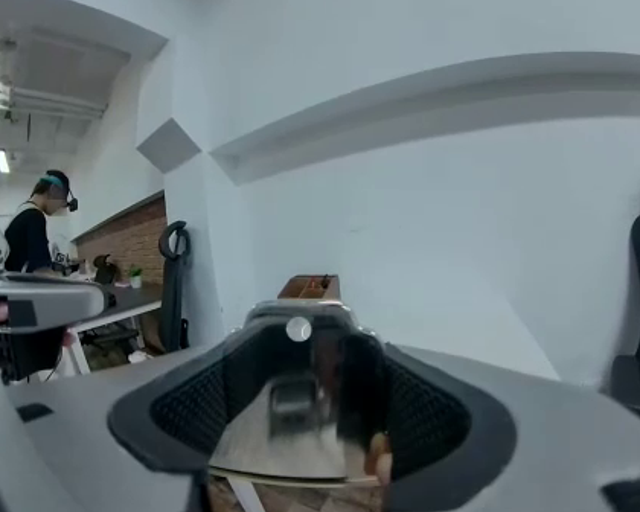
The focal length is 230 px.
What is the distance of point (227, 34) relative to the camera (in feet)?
2.524

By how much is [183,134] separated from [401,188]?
93.0cm

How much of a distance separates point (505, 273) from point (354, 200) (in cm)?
57.2

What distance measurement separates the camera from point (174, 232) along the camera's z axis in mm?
922

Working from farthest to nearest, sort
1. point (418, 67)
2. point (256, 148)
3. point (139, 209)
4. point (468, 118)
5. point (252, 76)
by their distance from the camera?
point (139, 209) > point (256, 148) > point (252, 76) > point (468, 118) > point (418, 67)

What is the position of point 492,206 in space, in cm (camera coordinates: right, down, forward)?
(54.7, -14.5, 62.7)

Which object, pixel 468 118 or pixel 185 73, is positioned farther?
pixel 185 73

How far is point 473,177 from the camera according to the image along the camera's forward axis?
25.12 inches

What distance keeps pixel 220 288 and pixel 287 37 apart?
3.549 ft

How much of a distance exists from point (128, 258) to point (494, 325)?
2.702m

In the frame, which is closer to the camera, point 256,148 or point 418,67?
point 418,67

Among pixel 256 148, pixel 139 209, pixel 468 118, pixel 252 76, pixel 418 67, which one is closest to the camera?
pixel 418 67

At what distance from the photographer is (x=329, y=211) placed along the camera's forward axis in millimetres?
878

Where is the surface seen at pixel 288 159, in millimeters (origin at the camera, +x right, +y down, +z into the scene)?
(-131, -412, 918)

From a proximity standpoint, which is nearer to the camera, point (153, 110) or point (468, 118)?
point (468, 118)

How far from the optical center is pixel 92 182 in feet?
6.788

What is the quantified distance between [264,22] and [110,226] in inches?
103.94

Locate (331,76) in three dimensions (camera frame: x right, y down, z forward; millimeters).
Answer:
(45, -575, 617)

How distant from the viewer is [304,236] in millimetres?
945

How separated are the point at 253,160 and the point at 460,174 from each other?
868 mm

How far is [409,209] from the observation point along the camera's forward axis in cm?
74.9

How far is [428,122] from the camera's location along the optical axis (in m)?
0.662

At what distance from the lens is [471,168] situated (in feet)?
2.081
